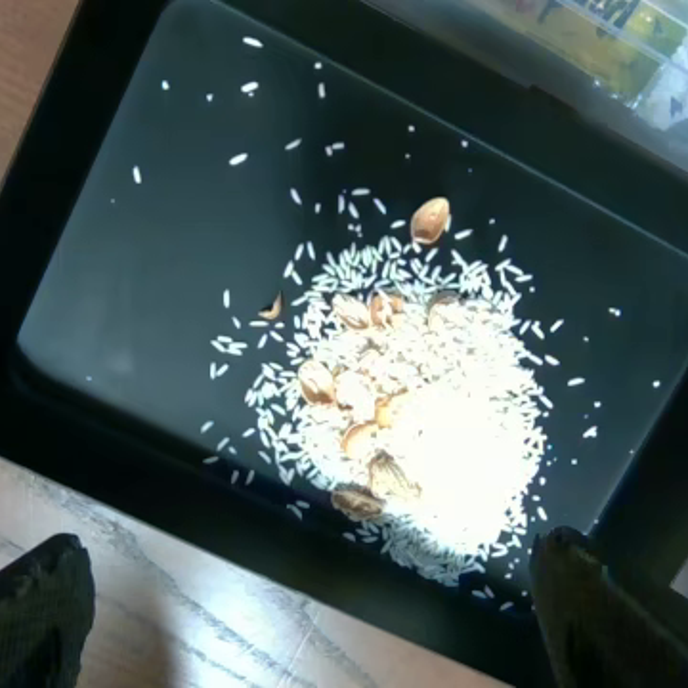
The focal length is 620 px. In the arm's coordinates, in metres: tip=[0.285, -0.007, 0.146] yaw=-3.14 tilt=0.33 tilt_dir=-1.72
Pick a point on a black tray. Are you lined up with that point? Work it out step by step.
Black tray: at (687, 293)
Where the gripper would land: (284, 380)
Error right in the image ≈ 0.163 m
Error up in the image ≈ 0.037 m
Image right, in the arm's axes = (cos(yaw), sin(yaw)) = (cos(-3.14), sin(-3.14)) = (-1.000, -0.002)
Image up, in the arm's axes = (-sin(yaw), cos(yaw)) = (0.002, -1.000)
Move = error right * image right + error up * image up = 0.163 * (-1.000, -0.002) + 0.037 * (0.002, -1.000) = (-0.163, -0.037) m
Goal = tip + move = (0.285, -0.007) + (-0.163, -0.037) = (0.122, -0.044) m
Distance to move = sqrt((-0.163)^2 + (-0.037)^2) = 0.167 m
Lined up (within 0.02 m)? 0.167 >= 0.02, so no
